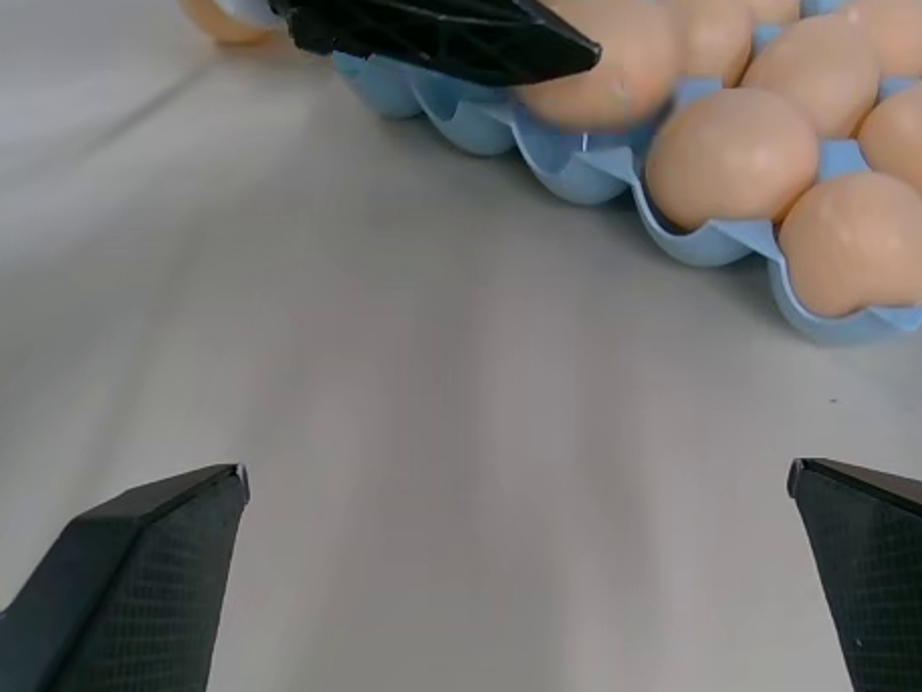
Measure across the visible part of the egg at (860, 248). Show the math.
Actual size ≈ 3.5 cm
Endpoints: (849, 174), (869, 305)
Size in pixels = √((869 - 849)² + (305 - 174)²) = 133 px
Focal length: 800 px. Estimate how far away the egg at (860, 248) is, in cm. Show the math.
Depth = focal length × actual size / size in pixels = 800 × 3.5 / 133 = 21.1 cm
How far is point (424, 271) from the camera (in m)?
0.252
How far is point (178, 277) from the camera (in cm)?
25.5
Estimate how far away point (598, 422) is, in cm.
21.1
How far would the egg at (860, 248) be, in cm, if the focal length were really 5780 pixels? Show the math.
Depth = focal length × actual size / size in pixels = 5780 × 3.5 / 133 = 152.1 cm
